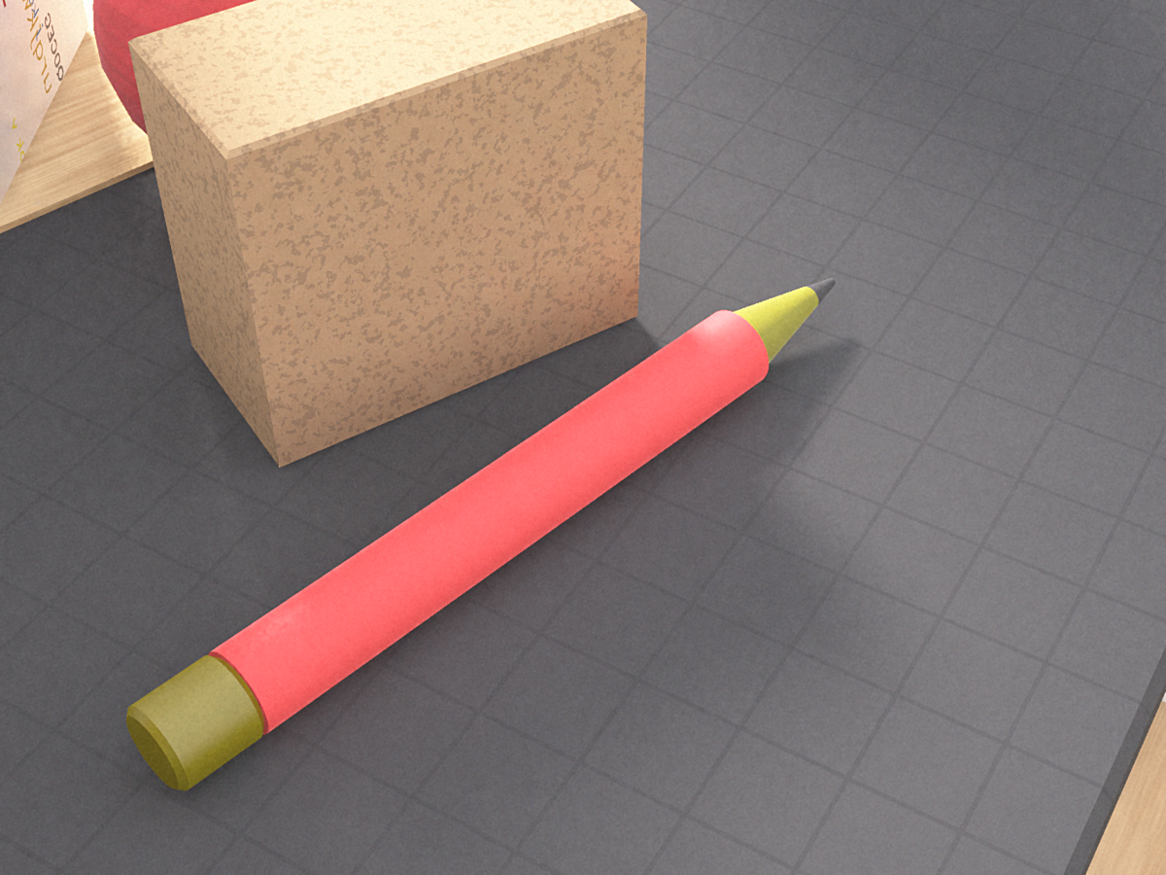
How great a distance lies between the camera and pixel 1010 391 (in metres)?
0.300

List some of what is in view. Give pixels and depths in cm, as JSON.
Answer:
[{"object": "box", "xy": [394, 195], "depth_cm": 26.3}]

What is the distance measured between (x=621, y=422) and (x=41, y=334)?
4.32 inches

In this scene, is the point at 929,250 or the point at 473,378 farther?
the point at 929,250

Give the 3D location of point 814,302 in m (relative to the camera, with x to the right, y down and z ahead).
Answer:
(0.041, -0.024, 0.305)

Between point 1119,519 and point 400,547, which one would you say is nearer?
point 400,547

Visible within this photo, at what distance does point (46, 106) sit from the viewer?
14.00 inches

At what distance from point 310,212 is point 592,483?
6.0 centimetres

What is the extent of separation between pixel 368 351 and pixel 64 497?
2.16 inches

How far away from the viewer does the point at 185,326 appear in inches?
12.28

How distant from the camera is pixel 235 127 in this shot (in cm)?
24.6

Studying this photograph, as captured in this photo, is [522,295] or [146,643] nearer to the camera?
[146,643]

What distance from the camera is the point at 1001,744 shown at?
0.813ft

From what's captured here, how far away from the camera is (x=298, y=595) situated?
0.822ft

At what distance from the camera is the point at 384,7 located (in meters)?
0.269

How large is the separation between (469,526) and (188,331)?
0.266 ft

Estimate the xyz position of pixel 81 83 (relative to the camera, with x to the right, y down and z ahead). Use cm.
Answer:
(-10.6, -7.5, 36.5)

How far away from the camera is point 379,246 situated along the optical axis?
26.8 cm
